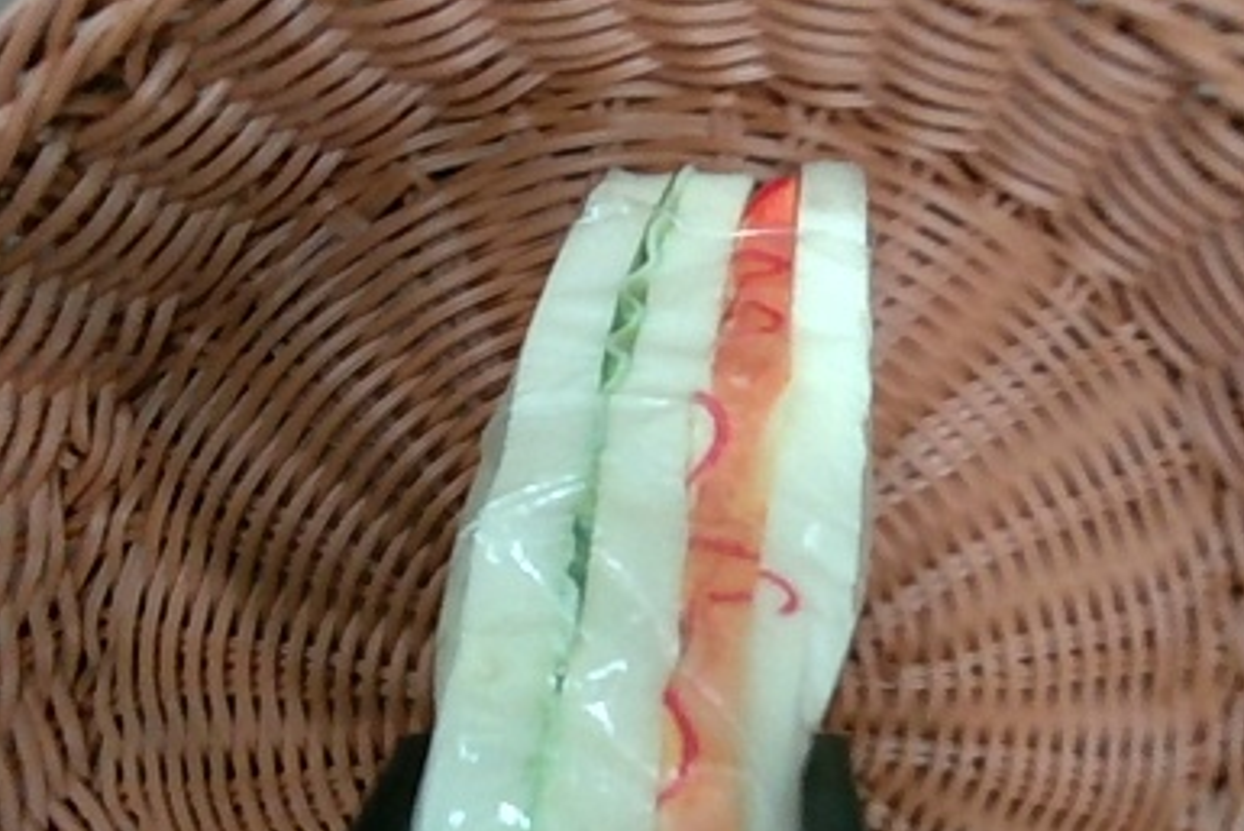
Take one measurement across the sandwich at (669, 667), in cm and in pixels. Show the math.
Physical size ~ 4.7 cm
Edges: (442, 634), (832, 692)
Apparent size = sqrt((832 - 442)**2 + (692 - 634)**2) = 394 px
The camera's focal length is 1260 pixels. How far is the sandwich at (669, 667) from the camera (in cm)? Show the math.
Distance = focal length * physical size / apparent size = 1260 * 4.7 / 394 = 15.0 cm
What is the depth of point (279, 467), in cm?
23.4
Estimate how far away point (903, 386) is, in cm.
23.2
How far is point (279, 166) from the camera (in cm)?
21.9
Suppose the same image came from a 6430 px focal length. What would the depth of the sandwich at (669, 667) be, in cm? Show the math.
Distance = focal length * physical size / apparent size = 6430 * 4.7 / 394 = 76.7 cm
